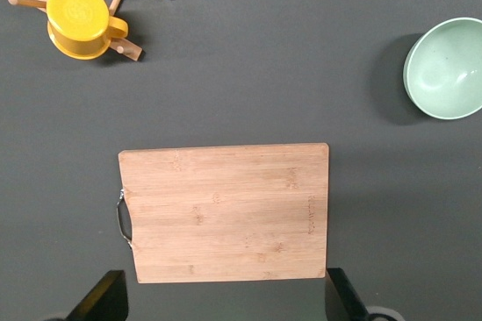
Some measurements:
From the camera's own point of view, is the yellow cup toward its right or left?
Left.
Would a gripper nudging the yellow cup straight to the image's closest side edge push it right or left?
Left.
